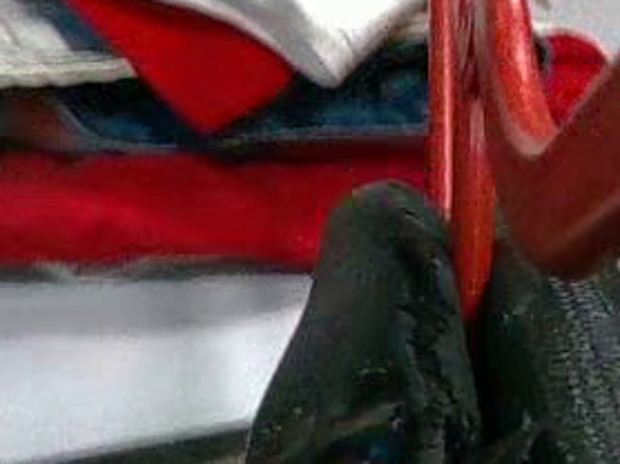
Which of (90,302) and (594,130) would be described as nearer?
(594,130)

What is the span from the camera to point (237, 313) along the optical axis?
0.968ft

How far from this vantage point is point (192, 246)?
0.286 m

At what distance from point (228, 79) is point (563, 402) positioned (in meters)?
0.251

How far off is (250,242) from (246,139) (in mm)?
40

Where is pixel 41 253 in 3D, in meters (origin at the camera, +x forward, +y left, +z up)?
(0.274, 0.078, -0.006)

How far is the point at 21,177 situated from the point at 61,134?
0.025 metres

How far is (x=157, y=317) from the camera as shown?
28.8cm

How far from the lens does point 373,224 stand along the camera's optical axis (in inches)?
2.90

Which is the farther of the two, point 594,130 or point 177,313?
point 177,313

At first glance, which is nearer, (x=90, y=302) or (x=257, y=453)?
(x=257, y=453)

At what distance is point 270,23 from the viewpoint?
29.2cm

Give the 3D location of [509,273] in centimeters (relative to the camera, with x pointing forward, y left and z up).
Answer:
(7.2, -1.6, -0.3)

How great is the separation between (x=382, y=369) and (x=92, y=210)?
23.0cm

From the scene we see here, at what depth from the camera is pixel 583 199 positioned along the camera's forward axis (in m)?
0.057

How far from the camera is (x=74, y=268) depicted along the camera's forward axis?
0.296m

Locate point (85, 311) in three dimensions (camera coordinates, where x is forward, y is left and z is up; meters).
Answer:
(0.285, 0.068, -0.024)

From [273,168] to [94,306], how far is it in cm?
7.9

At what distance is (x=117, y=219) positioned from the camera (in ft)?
0.920

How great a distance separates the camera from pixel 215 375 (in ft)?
0.901
